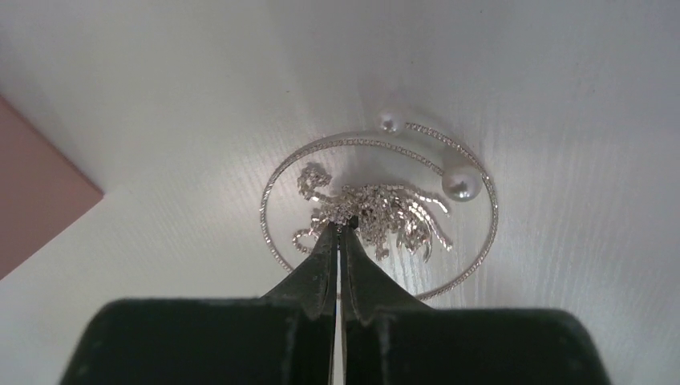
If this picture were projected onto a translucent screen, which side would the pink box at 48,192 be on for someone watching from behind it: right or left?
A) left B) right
B)
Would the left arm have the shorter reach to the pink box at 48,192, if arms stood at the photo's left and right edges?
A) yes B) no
A)
